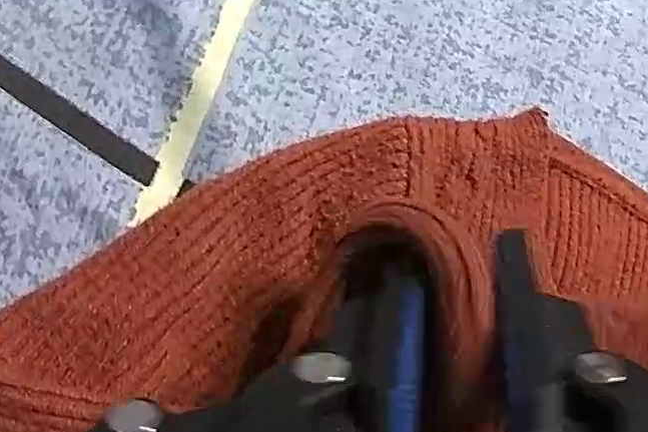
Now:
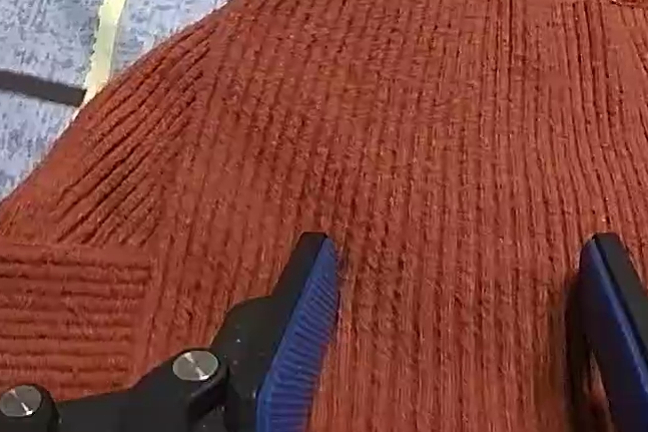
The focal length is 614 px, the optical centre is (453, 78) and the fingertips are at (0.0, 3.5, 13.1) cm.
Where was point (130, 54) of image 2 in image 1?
[220, 145]
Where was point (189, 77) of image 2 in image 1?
[287, 210]
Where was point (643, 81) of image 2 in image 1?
out of view
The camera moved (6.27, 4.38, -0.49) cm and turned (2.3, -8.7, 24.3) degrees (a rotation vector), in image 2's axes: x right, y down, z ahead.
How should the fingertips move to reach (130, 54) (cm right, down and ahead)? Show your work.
In image 1: (220, 145)
Lens distortion: too large to triangulate
Depth by eye ≈ 14.6 cm
Right of the camera ≈ -8.5 cm
Down from the camera ≈ -0.6 cm
Offset = (right, down, depth) - fingertips = (-8.5, -0.6, 14.6) - (0.0, 3.5, 13.1) = (-8.5, -4.1, 1.5) cm
Between the fingers? no
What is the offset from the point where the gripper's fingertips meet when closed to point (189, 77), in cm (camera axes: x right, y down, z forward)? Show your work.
In image 1: (287, 210)
Lens distortion: large, but it has little effect on this depth
Corrected for the turn = (287, 210) rotated by (-2.3, 8.7, -24.3) degrees = (452, 269)
Disparity in x = 452 - 189 = 263 px
Pixels from centre = 452 - 453 = -1 px
Depth = (focal length × move right - pixels from centre × move ahead) / disparity = (614 × 6.27 - (-1) × (-0.49)) / 263 = (3849.78 - 0.49) / 263 = 3849.29 / 263 = 14.6 cm
Right of the camera ≈ -6.7 cm
Down from the camera ≈ 0.0 cm
Offset = (right, down, depth) - fingertips = (-6.7, 0.0, 14.6) - (0.0, 3.5, 13.1) = (-6.7, -3.5, 1.5) cm
Between the fingers? no
